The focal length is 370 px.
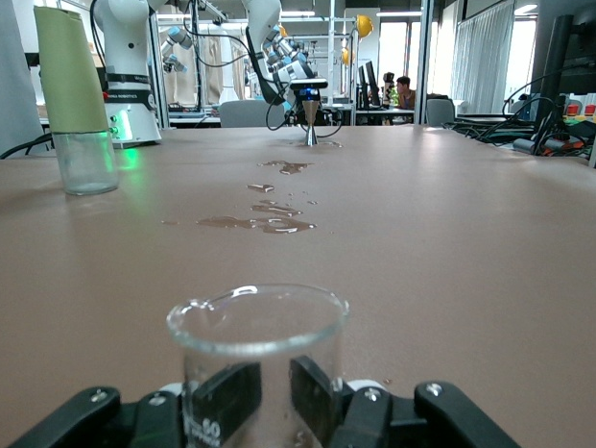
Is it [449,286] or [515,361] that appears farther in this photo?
[449,286]

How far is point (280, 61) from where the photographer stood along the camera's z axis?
107.1 centimetres

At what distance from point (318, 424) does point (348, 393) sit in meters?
0.028

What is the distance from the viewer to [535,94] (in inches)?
45.65

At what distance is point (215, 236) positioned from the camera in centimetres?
36.3

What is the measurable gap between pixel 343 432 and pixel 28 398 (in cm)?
15.3

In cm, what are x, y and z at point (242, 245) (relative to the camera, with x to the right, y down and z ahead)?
(-5.1, 2.0, 33.9)

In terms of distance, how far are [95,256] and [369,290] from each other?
0.763ft

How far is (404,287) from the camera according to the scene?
258mm

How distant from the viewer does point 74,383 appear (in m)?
0.174

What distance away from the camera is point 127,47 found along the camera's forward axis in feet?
3.145

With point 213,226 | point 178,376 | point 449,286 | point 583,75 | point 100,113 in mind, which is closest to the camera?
point 178,376

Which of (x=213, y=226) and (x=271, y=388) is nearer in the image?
(x=271, y=388)

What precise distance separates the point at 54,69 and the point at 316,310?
482 mm

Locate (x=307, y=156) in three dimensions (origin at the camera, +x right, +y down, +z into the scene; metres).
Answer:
(0.022, -0.155, 0.854)

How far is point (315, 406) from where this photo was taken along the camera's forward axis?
0.108m

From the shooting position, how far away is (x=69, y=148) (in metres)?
0.499
